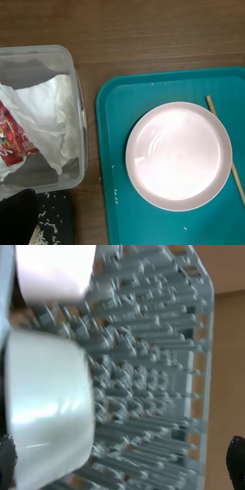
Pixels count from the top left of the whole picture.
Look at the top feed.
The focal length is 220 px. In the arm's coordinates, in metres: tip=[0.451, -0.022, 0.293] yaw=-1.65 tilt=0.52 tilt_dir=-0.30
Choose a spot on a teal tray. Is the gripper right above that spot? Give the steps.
Teal tray: at (113, 136)
Where the gripper would land: (123, 150)
Gap right in the picture ≈ -0.017 m
Gap up in the picture ≈ 0.025 m
Picture right, in the arm's axes = (cos(yaw), sin(yaw)) = (cos(-1.65), sin(-1.65)) = (-0.079, -0.997)
Picture up, in the arm's axes = (-sin(yaw), cos(yaw)) = (0.997, -0.079)
Move = gap right * picture right + gap up * picture up = -0.017 * (-0.079, -0.997) + 0.025 * (0.997, -0.079) = (0.026, 0.015) m
Goal = tip + move = (0.451, -0.022) + (0.026, 0.015) = (0.477, -0.007) m
Length of the move = sqrt(0.026^2 + 0.015^2) = 0.030 m
Lined up (within 0.02 m)? 0.030 >= 0.02, so no
